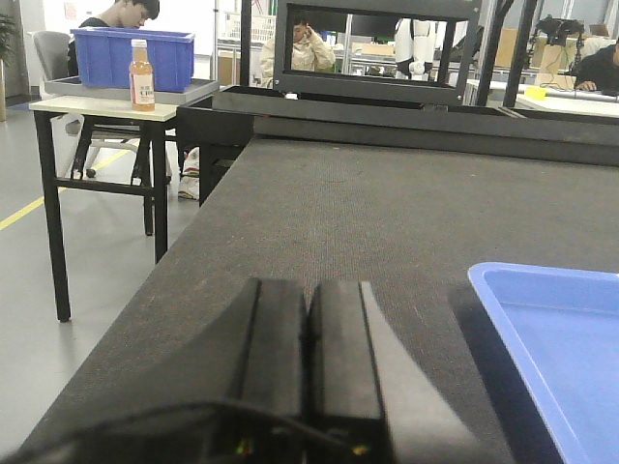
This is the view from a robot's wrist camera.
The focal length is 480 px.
<question>How far away from the viewer does the dark blue bin seen at (106, 56) sit? Use a full sentence.</question>
<answer>The range from the camera to the dark blue bin seen at (106, 56) is 138.1 cm.</answer>
<question>Given the surface at (72, 315) and the pale label seen at (143, 95), return the one farther from the camera. Use a full sentence.</question>
<answer>Measured from the camera, the farther of the surface at (72, 315) and the pale label seen at (143, 95) is the surface at (72, 315).</answer>
<question>Quick one: depth of the surface at (446, 362)? Use a full sentence.</question>
<answer>The distance between the lens and the surface at (446, 362) is 34.0 cm.</answer>
<question>The surface at (316, 350) further away than the orange drink bottle seen at (143, 72)? (Y/N)</question>
<answer>N.</answer>
<question>I want to know how far the surface at (180, 340) is from the camera. Use a full sentence.</question>
<answer>The camera is separated from the surface at (180, 340) by 36.9 cm.</answer>
<question>For this image, is the surface at (287, 326) less than 20 cm away from the camera? (Y/N)</question>
<answer>Y.</answer>
<question>Is it the surface at (294, 152) or the surface at (110, 43) that's farther from the camera? Use a full sentence.</question>
<answer>Comparing how far the surface at (294, 152) and the surface at (110, 43) are from the camera, the farther is the surface at (110, 43).</answer>
